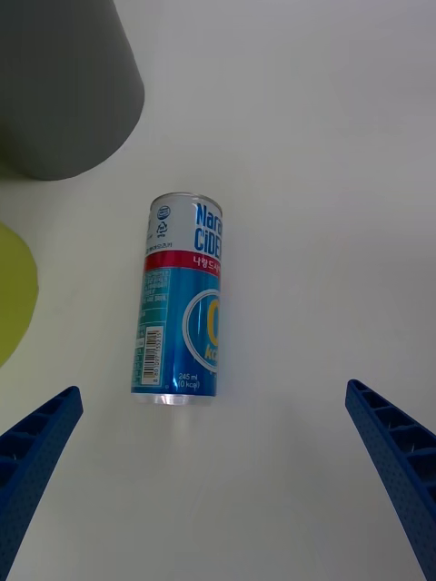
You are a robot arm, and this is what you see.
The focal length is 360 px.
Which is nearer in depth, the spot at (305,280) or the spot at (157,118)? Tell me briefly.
The spot at (305,280).
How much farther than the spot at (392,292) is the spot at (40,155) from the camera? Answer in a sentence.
It's 64 millimetres farther away.
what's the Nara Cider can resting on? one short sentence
The can is on a plain white surface.
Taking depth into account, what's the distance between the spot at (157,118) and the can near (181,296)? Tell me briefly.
About 201 millimetres, straight-line.
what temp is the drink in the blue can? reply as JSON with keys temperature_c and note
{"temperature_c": null, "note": "can't tell the temperature from a photo"}
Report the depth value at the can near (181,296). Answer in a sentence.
I'd say 214 millimetres.
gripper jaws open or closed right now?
open
